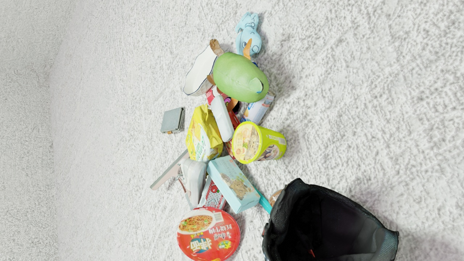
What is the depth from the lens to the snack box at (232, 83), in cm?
107.5
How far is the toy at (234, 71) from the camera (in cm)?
95.2
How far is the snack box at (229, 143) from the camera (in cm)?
102.3
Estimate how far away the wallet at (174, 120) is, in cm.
135.5
